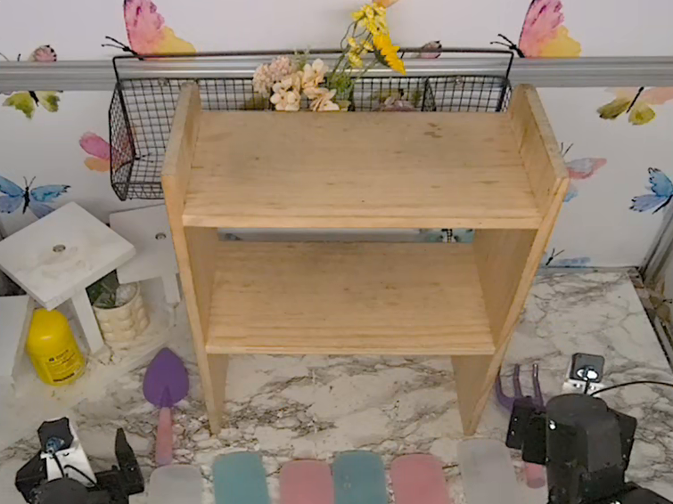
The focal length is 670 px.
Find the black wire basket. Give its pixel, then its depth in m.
(137, 117), 0.987 m
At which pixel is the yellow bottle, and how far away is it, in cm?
(53, 348), 99.4 cm
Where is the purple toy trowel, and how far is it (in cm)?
(166, 377), 109.4 cm
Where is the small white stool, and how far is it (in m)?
(57, 258), 0.942 m
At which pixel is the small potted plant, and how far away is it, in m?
(119, 308), 1.065 m
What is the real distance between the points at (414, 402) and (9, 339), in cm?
60.7
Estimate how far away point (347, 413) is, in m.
1.051
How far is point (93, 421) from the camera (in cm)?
103.8
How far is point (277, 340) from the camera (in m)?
0.868
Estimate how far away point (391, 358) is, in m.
1.115
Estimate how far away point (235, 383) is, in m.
1.087
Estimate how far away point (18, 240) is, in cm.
96.2
